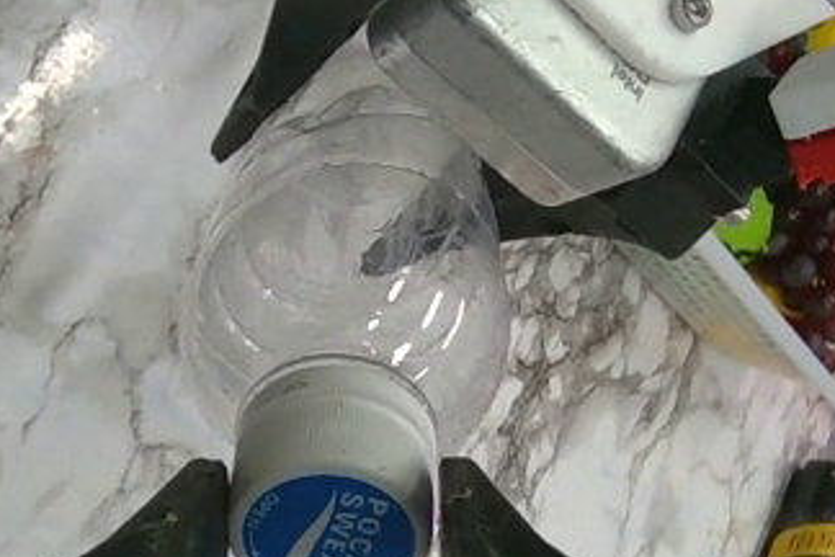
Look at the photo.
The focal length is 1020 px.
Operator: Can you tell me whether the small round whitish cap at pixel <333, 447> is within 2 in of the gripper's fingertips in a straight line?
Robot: yes
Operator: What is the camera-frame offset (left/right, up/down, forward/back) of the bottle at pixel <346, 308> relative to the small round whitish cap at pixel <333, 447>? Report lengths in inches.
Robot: 0.0 in to the right, 0.8 in up, 1.2 in forward
